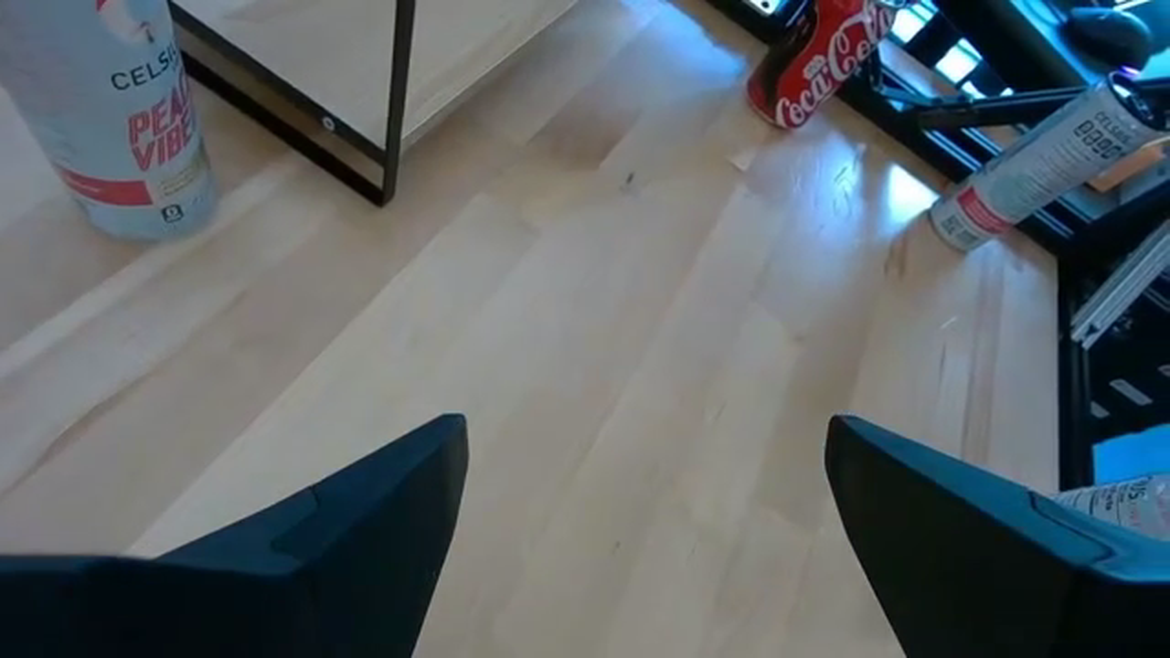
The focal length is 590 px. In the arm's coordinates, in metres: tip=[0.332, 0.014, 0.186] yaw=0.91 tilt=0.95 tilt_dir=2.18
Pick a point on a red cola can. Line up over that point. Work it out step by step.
Red cola can: pixel (834, 33)
Where the gripper would land: (451, 583)
Offset right in the image ≈ 0.220 m
Offset up in the image ≈ 0.381 m
Image right, in the arm's axes = (cos(yaw), sin(yaw)) = (cos(0.91), sin(0.91)) = (0.614, 0.790)
Image up, in the arm's axes = (-sin(yaw), cos(yaw)) = (-0.790, 0.614)
Move = offset right × image right + offset up × image up = 0.220 × (0.614, 0.790) + 0.381 × (-0.790, 0.614) = (-0.166, 0.408) m
Target = tip + move = (0.332, 0.014) + (-0.166, 0.408) = (0.166, 0.422) m
Length of the move = √((-0.166)² + 0.408²) = 0.440 m
Lined up already (within 0.02 m)? 0.440 ≥ 0.02, so no
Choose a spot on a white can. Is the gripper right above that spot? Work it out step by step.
White can: pixel (95, 83)
Where the gripper would land: (451, 583)
Offset right in the image ≈ -0.160 m
Offset up in the image ≈ 0.140 m
Image right, in the arm's axes = (cos(yaw), sin(yaw)) = (cos(0.91), sin(0.91)) = (0.614, 0.790)
Image up, in the arm's axes = (-sin(yaw), cos(yaw)) = (-0.790, 0.614)
Move = offset right × image right + offset up × image up = -0.160 × (0.614, 0.790) + 0.140 × (-0.790, 0.614) = (-0.209, -0.040) m
Target = tip + move = (0.332, 0.014) + (-0.209, -0.040) = (0.123, -0.026) m
Length of the move = √((-0.209)² + (-0.040)²) = 0.213 m
Lined up (within 0.02 m)? 0.213 ≥ 0.02, so no
